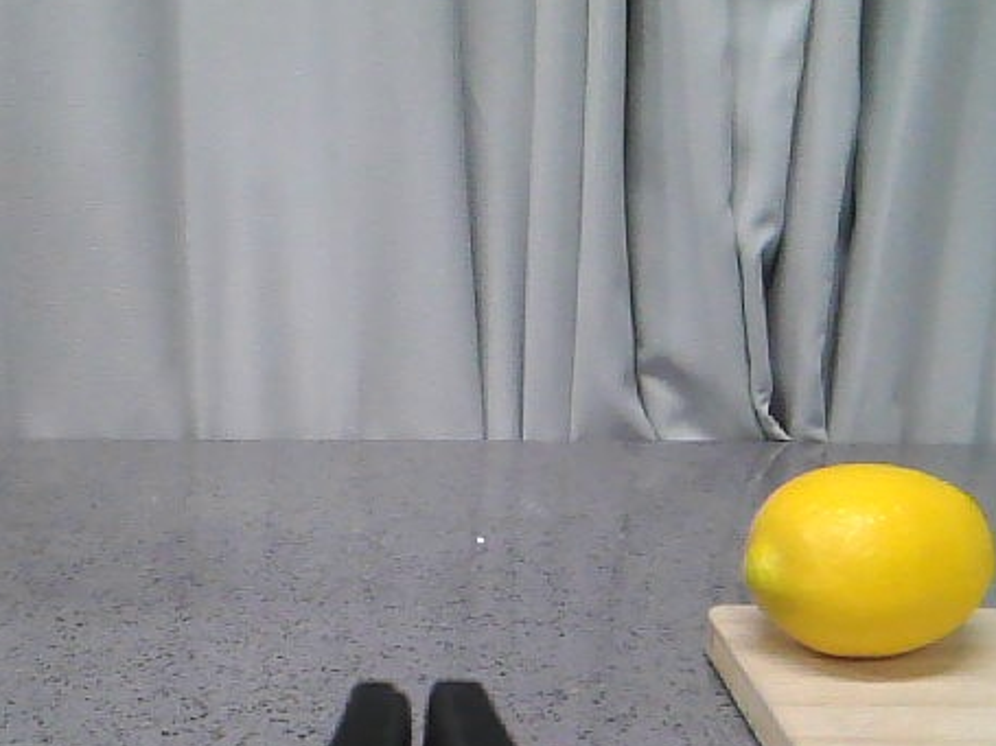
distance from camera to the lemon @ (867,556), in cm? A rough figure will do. 34 cm.
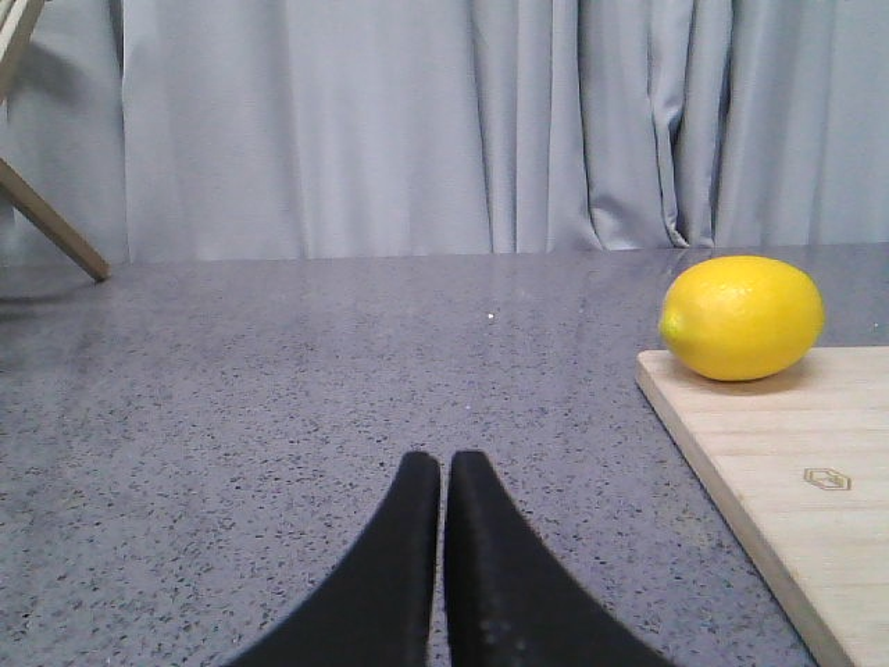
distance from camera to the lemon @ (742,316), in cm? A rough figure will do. 33 cm.
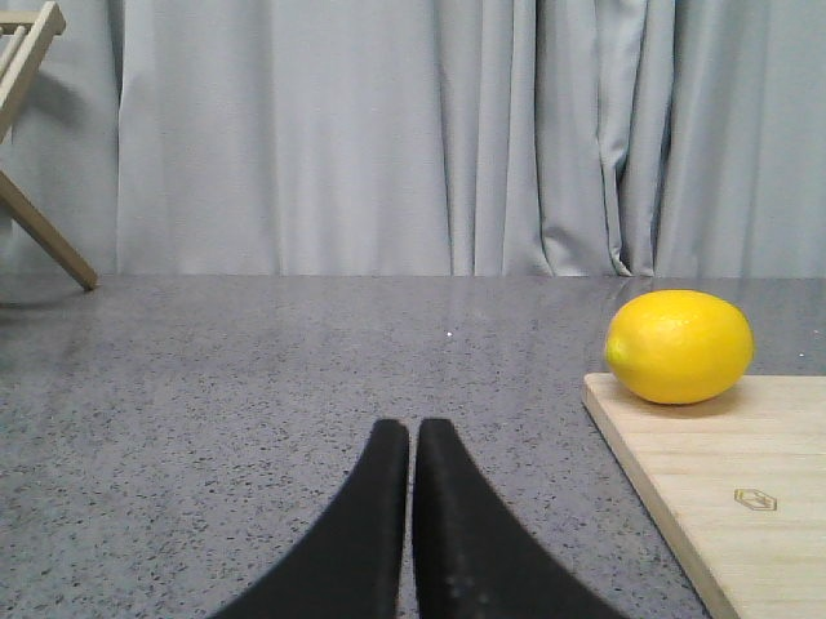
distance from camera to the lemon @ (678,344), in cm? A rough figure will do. 34 cm.
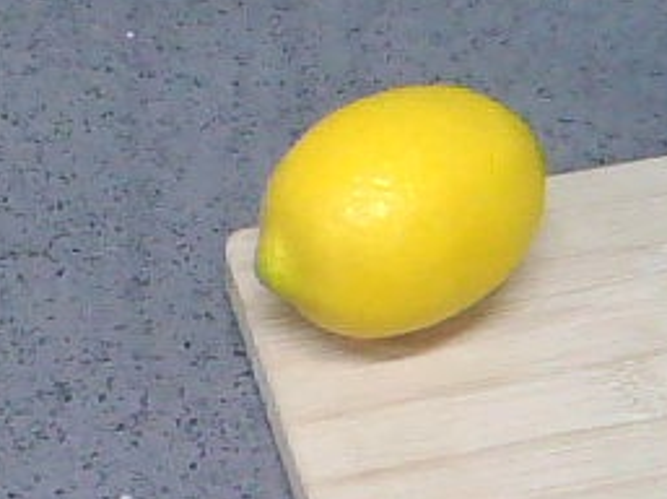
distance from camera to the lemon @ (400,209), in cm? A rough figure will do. 33 cm.
